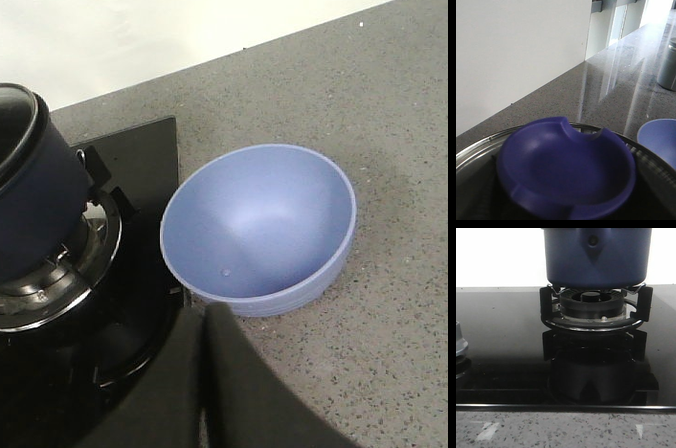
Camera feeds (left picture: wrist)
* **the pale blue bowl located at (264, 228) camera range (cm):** 42
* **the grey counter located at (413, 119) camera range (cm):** 47
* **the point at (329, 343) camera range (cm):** 35
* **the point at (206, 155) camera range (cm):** 52
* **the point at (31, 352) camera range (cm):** 41
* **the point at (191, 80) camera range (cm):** 62
